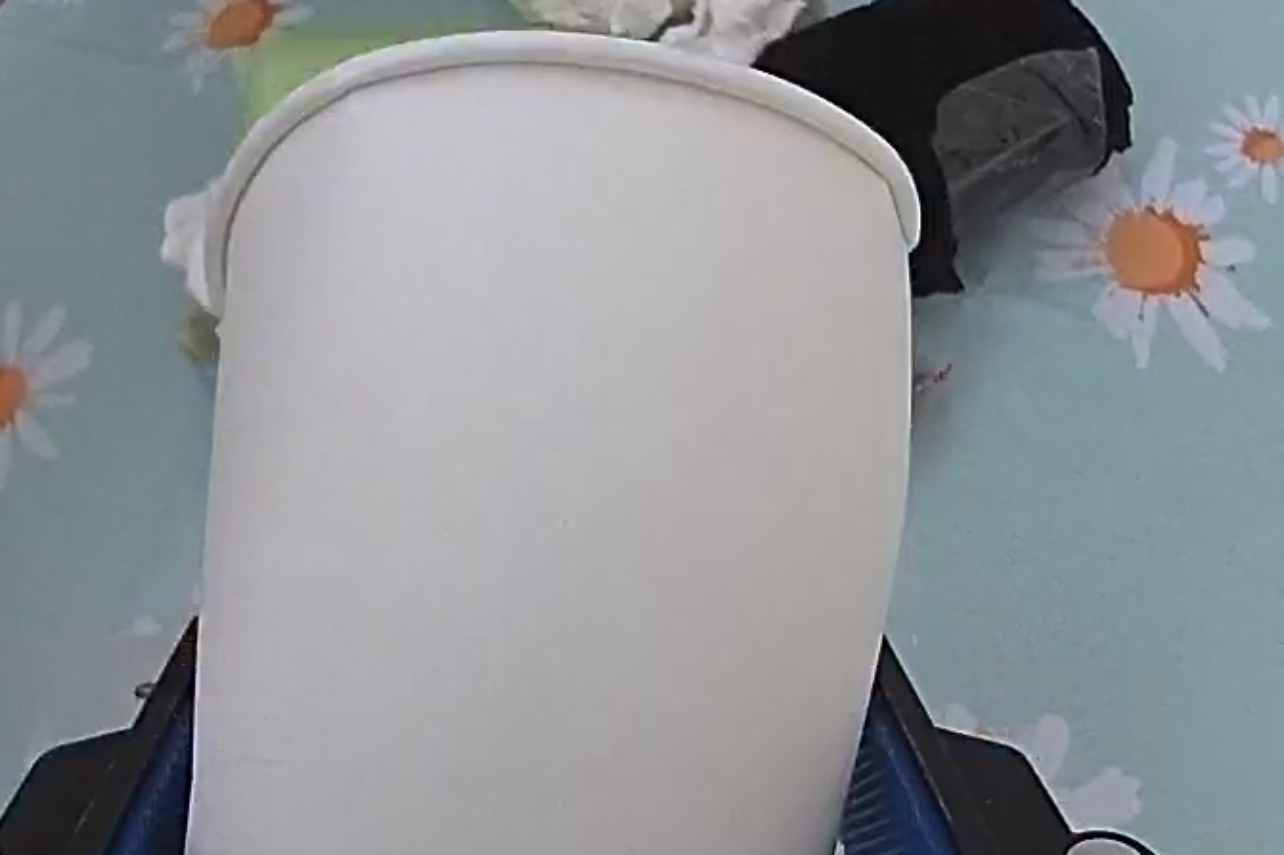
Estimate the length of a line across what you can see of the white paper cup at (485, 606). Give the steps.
Actual span ≈ 5.7 cm
Endpoints: (204, 594), (883, 625)
Span in pixels = √((883 - 204)² + (625 - 594)²) = 680 px
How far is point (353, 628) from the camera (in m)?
0.083
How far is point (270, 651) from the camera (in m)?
0.087
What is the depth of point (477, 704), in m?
0.080
